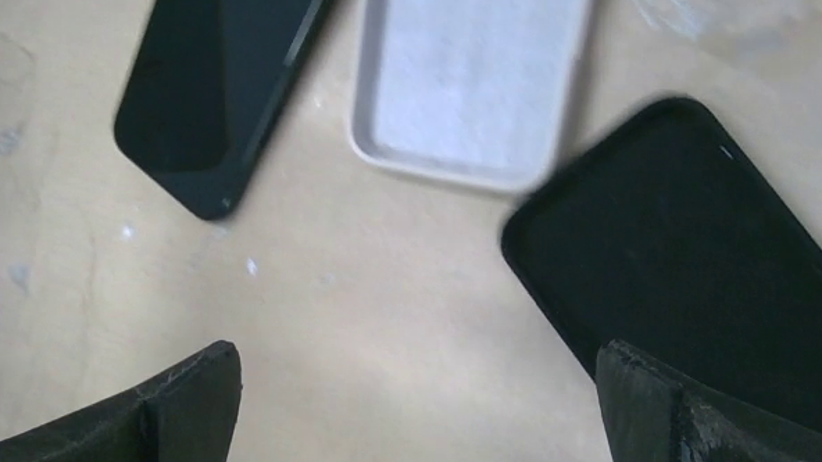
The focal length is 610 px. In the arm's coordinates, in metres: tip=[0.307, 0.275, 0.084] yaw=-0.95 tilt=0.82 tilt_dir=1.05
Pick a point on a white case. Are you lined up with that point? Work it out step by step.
White case: pixel (472, 11)
Spot straight below the gripper: (504, 302)
Gap right in the picture ≈ -0.010 m
Gap up in the picture ≈ 0.097 m
Picture right, in the arm's axes = (cos(yaw), sin(yaw)) = (cos(-0.95), sin(-0.95)) = (0.582, -0.813)
Picture up, in the arm's axes = (-sin(yaw), cos(yaw)) = (0.813, 0.582)
Move = gap right × picture right + gap up × picture up = -0.010 × (0.582, -0.813) + 0.097 × (0.813, 0.582) = (0.073, 0.065) m
New position = tip + move = (0.307, 0.275) + (0.073, 0.065) = (0.380, 0.340) m
Length of the move = √(0.073² + 0.065²) = 0.098 m
Lined up (within 0.02 m)? 0.098 ≥ 0.02, so no
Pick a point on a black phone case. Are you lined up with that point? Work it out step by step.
Black phone case: pixel (665, 257)
Spot straight below the gripper: (504, 302)
Gap right in the picture ≈ 0.053 m
Gap up in the picture ≈ 0.019 m
Picture right, in the arm's axes = (cos(yaw), sin(yaw)) = (cos(-0.95), sin(-0.95)) = (0.582, -0.813)
Picture up, in the arm's axes = (-sin(yaw), cos(yaw)) = (0.813, 0.582)
Move = gap right × picture right + gap up × picture up = 0.053 × (0.582, -0.813) + 0.019 × (0.813, 0.582) = (0.046, -0.032) m
New position = tip + move = (0.307, 0.275) + (0.046, -0.032) = (0.353, 0.243) m
Length of the move = √(0.046² + (-0.032)²) = 0.056 m
Lined up (within 0.02 m)? 0.056 ≥ 0.02, so no
